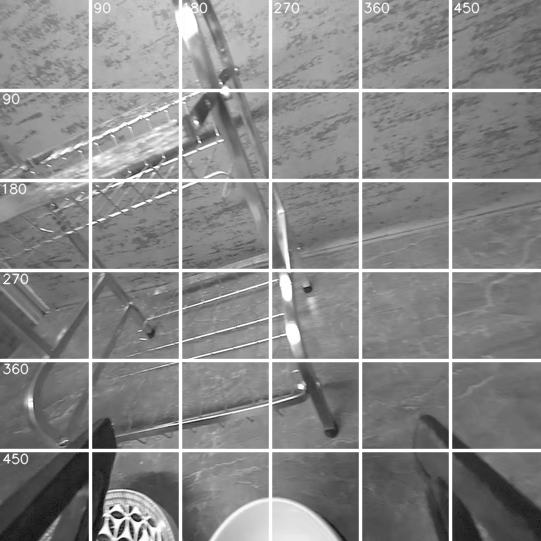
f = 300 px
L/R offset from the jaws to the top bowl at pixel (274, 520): 1.2 centimeters right
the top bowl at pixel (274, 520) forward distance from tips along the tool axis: 5.5 centimeters
